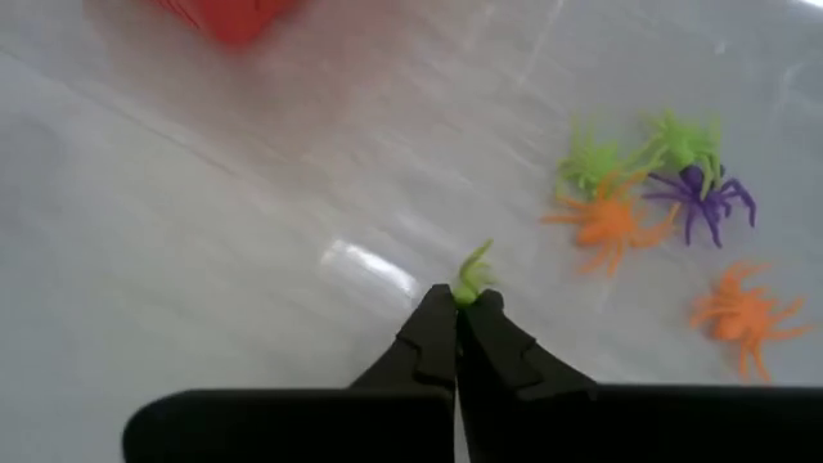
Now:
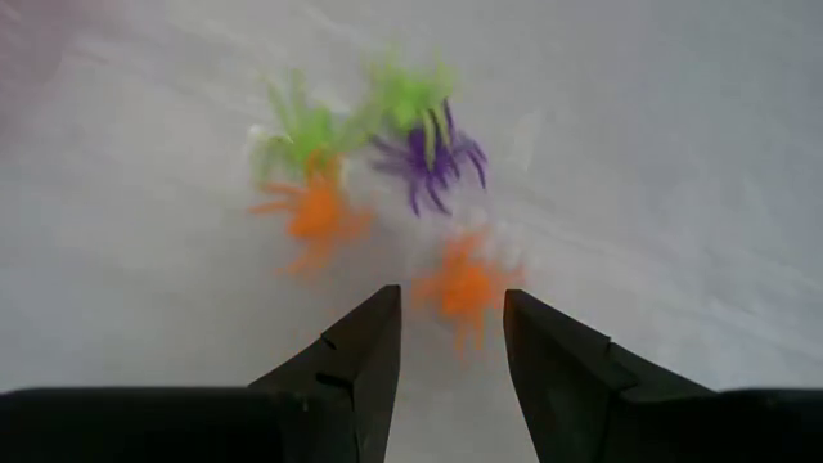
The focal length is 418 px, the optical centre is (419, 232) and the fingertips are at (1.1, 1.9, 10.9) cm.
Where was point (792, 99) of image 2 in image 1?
out of view
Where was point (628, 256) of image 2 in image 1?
out of view
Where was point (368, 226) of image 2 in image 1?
[644, 247]
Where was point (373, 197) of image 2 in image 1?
[648, 222]
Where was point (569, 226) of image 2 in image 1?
out of view
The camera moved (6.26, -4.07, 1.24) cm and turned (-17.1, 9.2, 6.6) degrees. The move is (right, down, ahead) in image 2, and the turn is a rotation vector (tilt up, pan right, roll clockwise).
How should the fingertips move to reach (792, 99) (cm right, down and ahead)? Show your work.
Match in image 1: out of view, so can't triangulate
Depth: about 14.7 cm
Right of the camera: about 13.3 cm
Down from the camera: about -4.7 cm
From the fingertips = (right, down, depth) - fingertips = (13.3, -4.7, 14.7) - (1.1, 1.9, 10.9) = (12.2, -6.6, 3.8) cm
If I closed now, would that point be between the fingertips? no
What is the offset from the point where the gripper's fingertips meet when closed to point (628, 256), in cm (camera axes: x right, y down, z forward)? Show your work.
Match in image 1: out of view, so can't triangulate
Depth: about 13.6 cm
Right of the camera = (x - centre x) * depth / focal length = (628 - 419) * 13.6 / 418 = 6.8 cm
Down from the camera = (y - centre y) * depth / focal length = (256 - 232) * 13.6 / 418 = 0.8 cm
From the fingertips = (right, down, depth) - fingertips = (6.8, 0.8, 13.6) - (1.1, 1.9, 10.9) = (5.7, -1.1, 2.7) cm
If I closed now, would that point be between the fingertips? no
